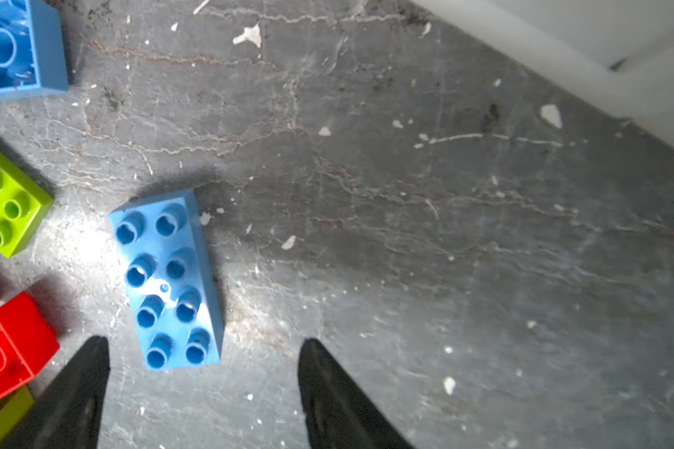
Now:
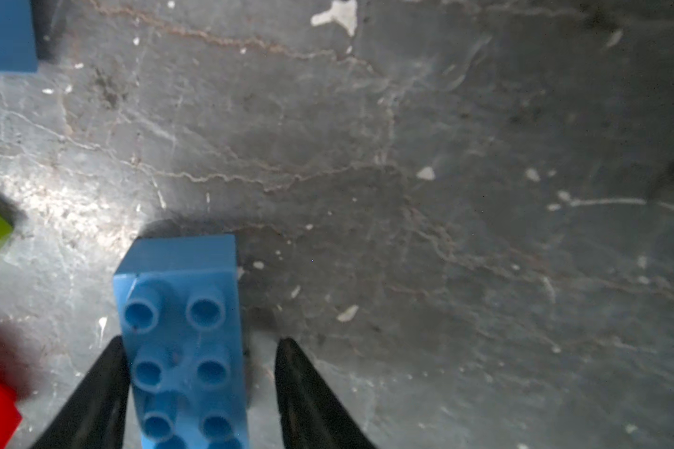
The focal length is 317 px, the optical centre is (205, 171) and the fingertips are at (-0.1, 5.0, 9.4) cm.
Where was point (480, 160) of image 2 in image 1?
[359, 118]
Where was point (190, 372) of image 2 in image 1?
[163, 274]
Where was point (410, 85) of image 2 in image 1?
[301, 73]
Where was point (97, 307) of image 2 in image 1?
[110, 254]
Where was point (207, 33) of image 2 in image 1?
[170, 56]
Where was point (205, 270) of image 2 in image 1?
[166, 201]
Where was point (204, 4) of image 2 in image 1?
[167, 39]
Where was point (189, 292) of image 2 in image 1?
[155, 215]
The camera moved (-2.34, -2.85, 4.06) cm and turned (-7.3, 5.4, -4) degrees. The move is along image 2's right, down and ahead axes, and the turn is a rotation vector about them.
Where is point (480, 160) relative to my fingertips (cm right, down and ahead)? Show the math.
In image 1: (359, 118)
Lens distortion: small
Without the rotation = (359, 118) rotated by (7.3, -5.4, 4) degrees = (332, 88)
Parallax in x = 332 − 480 = -148 px
Pixels from centre = 332 − 205 = 127 px
Depth = (focal length × move right − pixels from centre × move ahead) / parallax = (317 × (-2.34) − 127 × 4.06) / (-148) = (-741.78 − 515.62) / (-148) = -1257.4 / (-148) = 8.5 cm
Right of the camera = (x − centre x) × depth / focal length = (480 − 205) × 8.5 / 317 = 7.4 cm
Down from the camera = (y − centre y) × depth / focal length = (160 − 171) × 8.5 / 317 = -0.3 cm
Offset = (right, down, depth) − fingertips = (7.4, -0.3, 8.5) − (-0.1, 5.0, 9.4) = (7.5, -5.3, -0.9) cm
If I closed now, would that point be between the fingertips? no
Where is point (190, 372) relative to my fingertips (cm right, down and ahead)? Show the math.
In image 1: (163, 274)
Lens distortion: small
Without the rotation = (163, 274) rotated by (7.3, -5.4, 4) degrees = (128, 228)
Parallax in y = 228 − 372 = -144 px
Pixels from centre = 228 − 171 = 57 px
Depth = (focal length × move down − pixels from centre × move ahead) / parallax = (317 × (-2.85) − 57 × 4.06) / (-144) = (-903.45 − 231.42) / (-144) = -1134.87 / (-144) = 7.9 cm
Right of the camera ≈ -0.4 cm
Down from the camera ≈ 4.7 cm
Offset = (right, down, depth) − fingertips = (-0.4, 4.7, 7.9) − (-0.1, 5.0, 9.4) = (-0.3, -0.3, -1.5) cm
If I closed now, would that point be between the fingertips? maybe
